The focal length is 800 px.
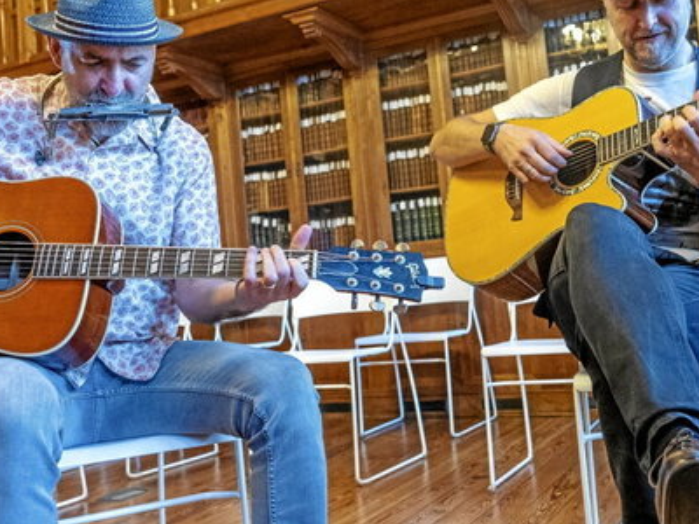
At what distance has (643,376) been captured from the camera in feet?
3.71

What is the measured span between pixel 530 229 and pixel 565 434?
2.37 m

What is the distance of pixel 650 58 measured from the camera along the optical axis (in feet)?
5.41

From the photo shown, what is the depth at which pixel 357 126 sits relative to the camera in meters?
5.20

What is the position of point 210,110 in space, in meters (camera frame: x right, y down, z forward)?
(-0.98, -1.06, 5.62)

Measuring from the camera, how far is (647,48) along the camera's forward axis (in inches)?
64.6

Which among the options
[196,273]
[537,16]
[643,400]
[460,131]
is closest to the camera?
[643,400]

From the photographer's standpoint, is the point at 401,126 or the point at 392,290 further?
the point at 401,126

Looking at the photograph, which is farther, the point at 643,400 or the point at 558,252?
the point at 558,252

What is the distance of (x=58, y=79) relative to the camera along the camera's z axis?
147cm

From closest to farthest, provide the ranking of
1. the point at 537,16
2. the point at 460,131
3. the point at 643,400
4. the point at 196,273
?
the point at 643,400 → the point at 196,273 → the point at 460,131 → the point at 537,16

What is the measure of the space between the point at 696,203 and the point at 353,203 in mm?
3750

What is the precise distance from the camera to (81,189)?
51.6 inches

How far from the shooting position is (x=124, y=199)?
4.64 ft

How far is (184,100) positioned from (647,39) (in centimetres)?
458

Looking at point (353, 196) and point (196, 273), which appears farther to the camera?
point (353, 196)

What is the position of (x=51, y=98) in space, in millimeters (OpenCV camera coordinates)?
(-548, -300, 1449)

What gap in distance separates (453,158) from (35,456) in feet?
3.61

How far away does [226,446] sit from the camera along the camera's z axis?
3803 millimetres

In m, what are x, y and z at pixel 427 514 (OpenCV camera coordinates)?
(0.23, 0.74, 2.36)

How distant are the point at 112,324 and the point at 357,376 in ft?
8.35

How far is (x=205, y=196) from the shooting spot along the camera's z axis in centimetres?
152

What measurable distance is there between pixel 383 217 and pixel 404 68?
0.97 metres
